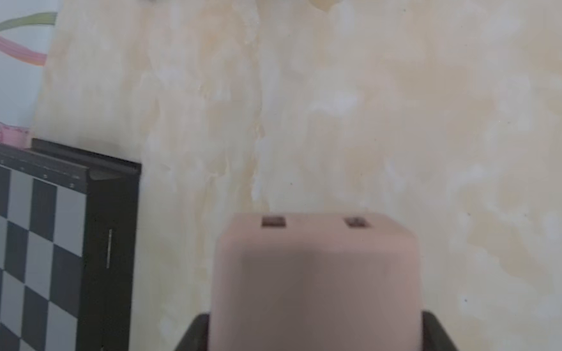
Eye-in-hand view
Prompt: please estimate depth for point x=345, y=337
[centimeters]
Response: The camera is 7.7 cm from point x=345, y=337.

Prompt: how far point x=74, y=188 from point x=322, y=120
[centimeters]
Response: Roughly 17.2 cm.

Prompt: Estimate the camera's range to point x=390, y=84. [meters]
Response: Roughly 0.187 m.

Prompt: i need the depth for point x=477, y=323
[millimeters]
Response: The depth is 176 mm.

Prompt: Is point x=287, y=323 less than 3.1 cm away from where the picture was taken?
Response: No.

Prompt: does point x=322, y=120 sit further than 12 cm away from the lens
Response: Yes.

